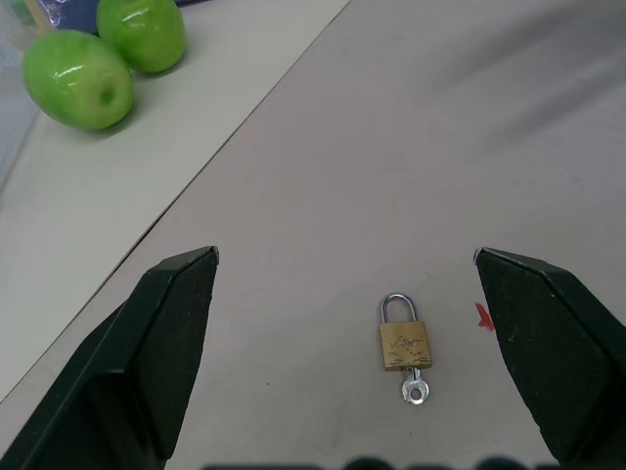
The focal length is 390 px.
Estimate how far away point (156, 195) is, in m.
0.269
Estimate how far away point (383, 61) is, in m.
0.331
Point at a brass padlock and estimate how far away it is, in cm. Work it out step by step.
Position in the image: (403, 338)
Edges: (396, 292), (415, 403)
Apparent span = √((415 - 396)² + (403 - 292)²) = 113 px
Real span ≈ 5.5 cm
Depth = focal length × real span / apparent span = 390 × 5.5 / 113 = 19.0 cm
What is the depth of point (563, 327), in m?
0.069
